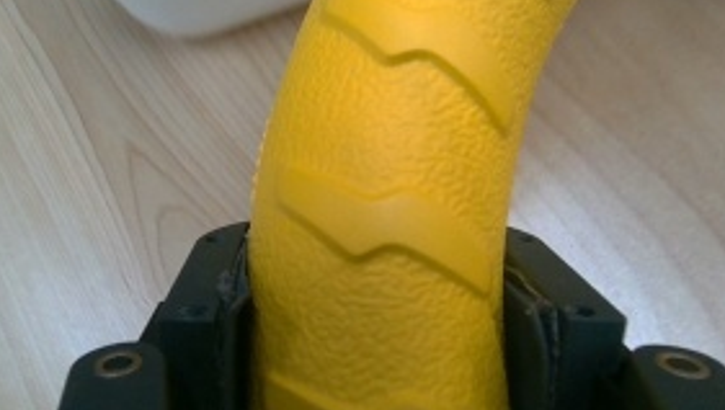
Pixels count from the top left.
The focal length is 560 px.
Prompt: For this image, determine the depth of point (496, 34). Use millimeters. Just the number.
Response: 69

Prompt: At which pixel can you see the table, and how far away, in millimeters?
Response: (32, 158), 212 mm

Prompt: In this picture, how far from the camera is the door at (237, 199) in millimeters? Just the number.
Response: not in view

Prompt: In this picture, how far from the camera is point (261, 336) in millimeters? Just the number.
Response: 74

